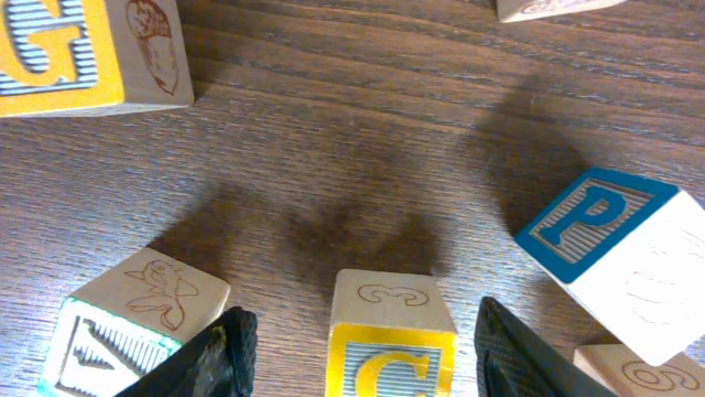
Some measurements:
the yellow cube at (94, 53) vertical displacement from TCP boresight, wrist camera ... up by 0.07 m
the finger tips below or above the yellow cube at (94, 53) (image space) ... below
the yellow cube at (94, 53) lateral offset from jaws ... left by 0.05 m
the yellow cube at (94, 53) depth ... 0.07 m
